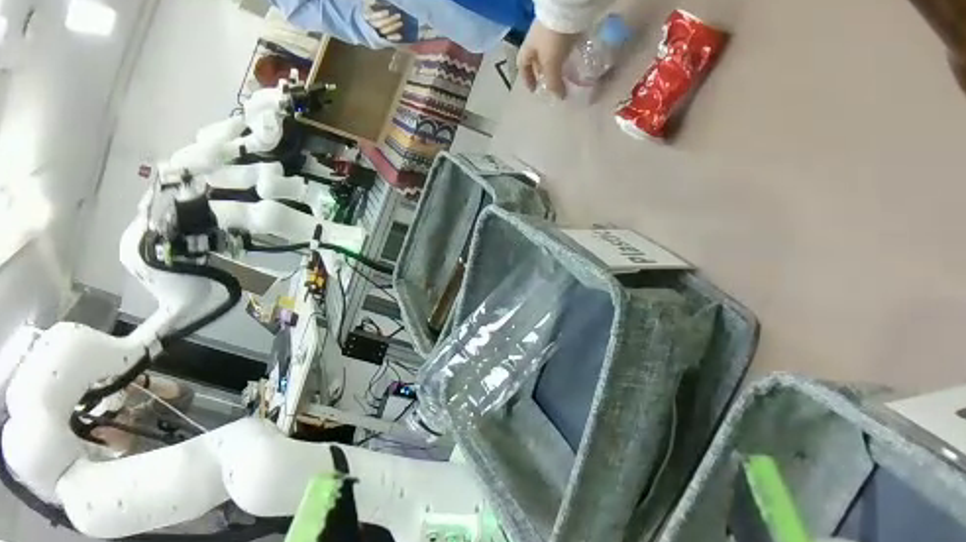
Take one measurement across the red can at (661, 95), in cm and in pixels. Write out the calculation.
Actual size ~ 11.8 cm
Edges: (639, 137), (702, 21)
Size in the image = sqrt((702 - 639)**2 + (137 - 21)**2) = 132 px
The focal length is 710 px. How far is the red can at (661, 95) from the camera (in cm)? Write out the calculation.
Depth = focal length * actual size / size in the image = 710 * 11.8 / 132 = 63.5 cm
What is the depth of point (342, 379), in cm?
263.4
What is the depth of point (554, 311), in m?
0.701
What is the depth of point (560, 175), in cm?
83.0
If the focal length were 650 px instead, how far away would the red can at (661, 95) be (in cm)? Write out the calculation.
Depth = focal length * actual size / size in the image = 650 * 11.8 / 132 = 58.1 cm
